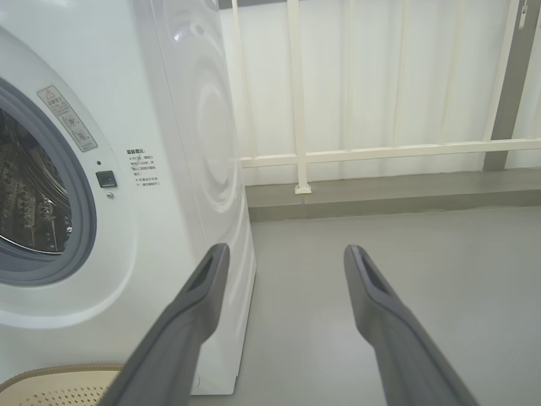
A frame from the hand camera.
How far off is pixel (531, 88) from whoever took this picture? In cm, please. 115.9 cm
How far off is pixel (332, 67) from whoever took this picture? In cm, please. 123.2 cm
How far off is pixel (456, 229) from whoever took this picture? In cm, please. 105.0 cm
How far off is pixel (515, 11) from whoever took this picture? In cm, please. 101.8 cm
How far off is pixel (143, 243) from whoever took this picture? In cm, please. 40.0 cm
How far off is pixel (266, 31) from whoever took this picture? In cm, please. 119.1 cm
